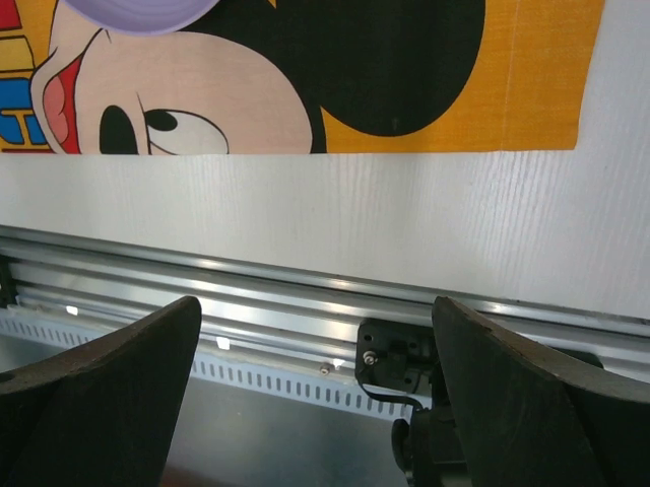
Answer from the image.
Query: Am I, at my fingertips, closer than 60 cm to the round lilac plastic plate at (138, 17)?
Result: yes
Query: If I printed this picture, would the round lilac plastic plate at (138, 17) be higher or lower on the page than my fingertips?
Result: higher
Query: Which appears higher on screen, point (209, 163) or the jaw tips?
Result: point (209, 163)
